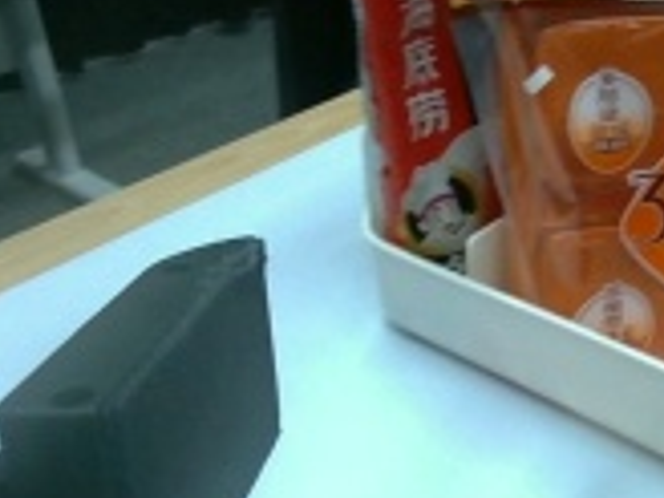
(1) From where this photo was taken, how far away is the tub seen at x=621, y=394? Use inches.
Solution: 12.1 in
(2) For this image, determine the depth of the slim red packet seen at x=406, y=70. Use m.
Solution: 0.343 m
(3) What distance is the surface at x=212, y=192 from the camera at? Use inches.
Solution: 21.3 in
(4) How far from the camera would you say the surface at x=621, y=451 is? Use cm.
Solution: 32.2 cm
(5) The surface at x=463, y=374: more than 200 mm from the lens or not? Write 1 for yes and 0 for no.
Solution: 1
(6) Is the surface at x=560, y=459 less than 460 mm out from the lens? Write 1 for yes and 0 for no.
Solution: 1
